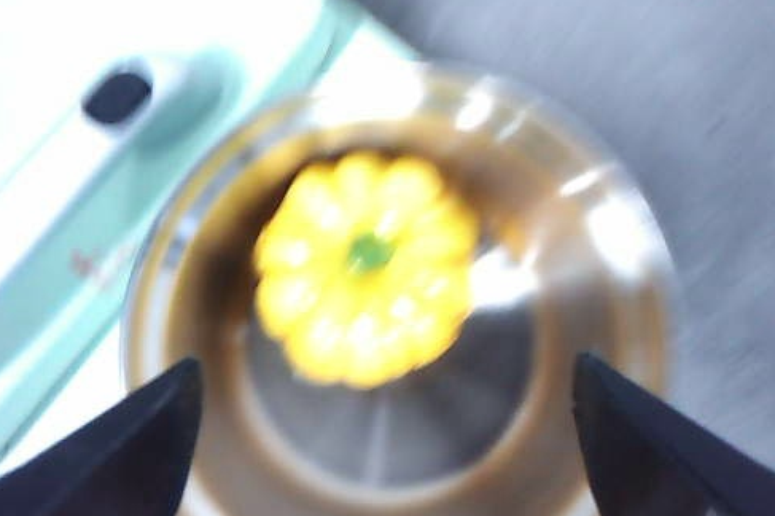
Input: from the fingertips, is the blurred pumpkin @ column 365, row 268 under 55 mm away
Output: No
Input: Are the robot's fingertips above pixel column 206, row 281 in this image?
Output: No
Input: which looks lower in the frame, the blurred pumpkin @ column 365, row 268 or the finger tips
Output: The finger tips
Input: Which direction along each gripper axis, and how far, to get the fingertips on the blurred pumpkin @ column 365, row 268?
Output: 7 mm to the left / 31 mm down / 108 mm forward
